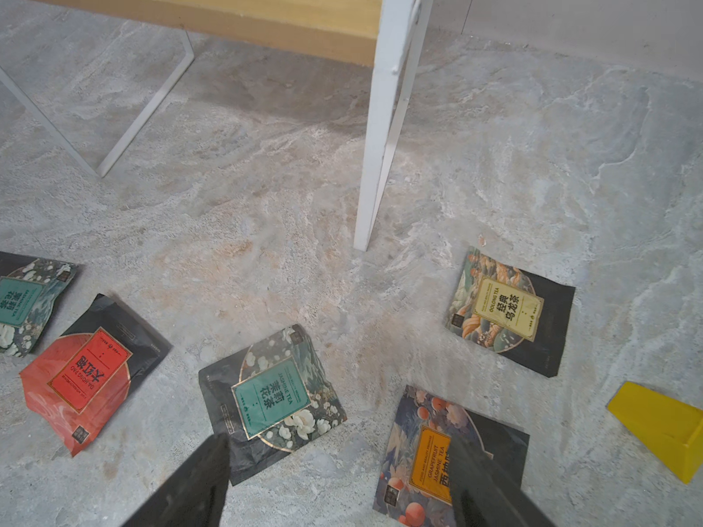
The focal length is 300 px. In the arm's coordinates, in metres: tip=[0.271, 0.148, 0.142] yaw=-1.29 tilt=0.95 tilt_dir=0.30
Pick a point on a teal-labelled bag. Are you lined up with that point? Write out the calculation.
Teal-labelled bag: pixel (270, 397)
Going straight down, the gripper lands at: (343, 447)
Error right in the picture: about -0.055 m
Error up in the picture: about 0.030 m
Picture right, in the arm's axes = (cos(yaw), sin(yaw)) = (cos(-1.29), sin(-1.29)) = (0.277, -0.961)
Picture up, in the arm's axes = (-sin(yaw), cos(yaw)) = (0.961, 0.277)
Move = error right * picture right + error up * picture up = -0.055 * (0.277, -0.961) + 0.030 * (0.961, 0.277) = (0.014, 0.061) m
Goal = tip + move = (0.271, 0.148) + (0.014, 0.061) = (0.285, 0.209) m
Distance to move = sqrt(0.014^2 + 0.061^2) = 0.063 m
Lined up (within 0.02 m)? 0.063 >= 0.02, so no
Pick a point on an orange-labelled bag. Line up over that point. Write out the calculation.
Orange-labelled bag: pixel (426, 450)
Going straight down, the gripper lands at: (343, 447)
Error right in the picture: about 0.058 m
Error up in the picture: about -0.001 m
Picture right, in the arm's axes = (cos(yaw), sin(yaw)) = (cos(-1.29), sin(-1.29)) = (0.277, -0.961)
Picture up, in the arm's axes = (-sin(yaw), cos(yaw)) = (0.961, 0.277)
Move = error right * picture right + error up * picture up = 0.058 * (0.277, -0.961) + (-0.001) * (0.961, 0.277) = (0.015, -0.056) m
Goal = tip + move = (0.271, 0.148) + (0.015, -0.056) = (0.286, 0.092) m
Distance to move = sqrt(0.015^2 + (-0.056)^2) = 0.058 m
Lined up already (within 0.02 m)? 0.058 >= 0.02, so no
